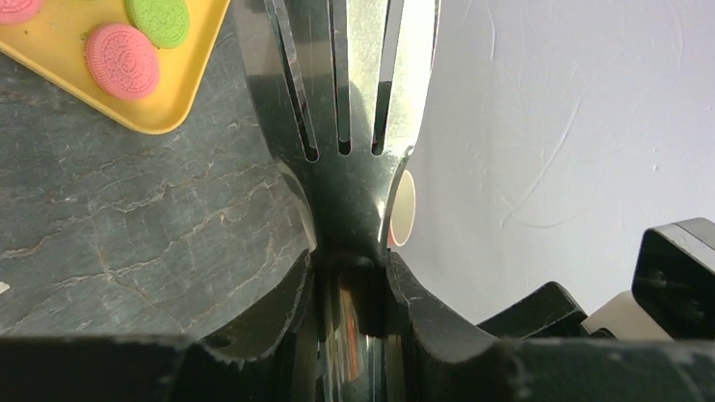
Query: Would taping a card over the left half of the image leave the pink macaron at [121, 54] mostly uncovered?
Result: No.
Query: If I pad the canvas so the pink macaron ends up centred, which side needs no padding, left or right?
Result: Right.
